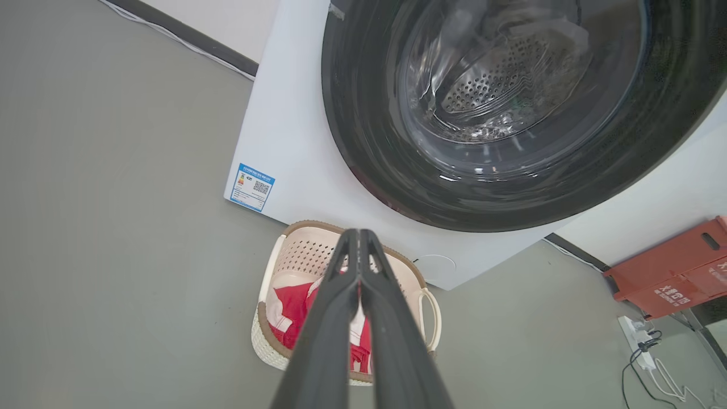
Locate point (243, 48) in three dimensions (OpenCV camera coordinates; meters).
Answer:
(-0.386, -0.484, 0.904)

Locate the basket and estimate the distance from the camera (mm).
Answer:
(298, 258), 524 mm

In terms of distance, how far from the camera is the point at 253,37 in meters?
0.876

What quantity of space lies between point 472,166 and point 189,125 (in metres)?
0.655

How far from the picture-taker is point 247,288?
51.5cm

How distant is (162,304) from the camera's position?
17.14 inches

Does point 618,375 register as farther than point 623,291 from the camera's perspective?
No

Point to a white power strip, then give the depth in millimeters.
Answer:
(639, 336), 1144 millimeters

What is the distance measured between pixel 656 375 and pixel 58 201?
1950 mm

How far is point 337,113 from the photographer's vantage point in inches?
15.28

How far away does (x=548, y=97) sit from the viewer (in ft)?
1.337

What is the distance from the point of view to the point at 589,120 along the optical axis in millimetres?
389

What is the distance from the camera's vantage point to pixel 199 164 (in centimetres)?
62.6

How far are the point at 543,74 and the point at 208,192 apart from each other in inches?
25.31

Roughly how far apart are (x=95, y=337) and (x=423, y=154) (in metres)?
0.545

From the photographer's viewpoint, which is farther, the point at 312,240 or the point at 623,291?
the point at 623,291

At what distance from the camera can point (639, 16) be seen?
292 millimetres

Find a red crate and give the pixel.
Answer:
(676, 273)

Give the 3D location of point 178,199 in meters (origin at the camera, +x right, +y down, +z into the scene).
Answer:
(-0.366, 0.008, 0.553)

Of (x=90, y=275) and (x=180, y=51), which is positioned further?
(x=180, y=51)
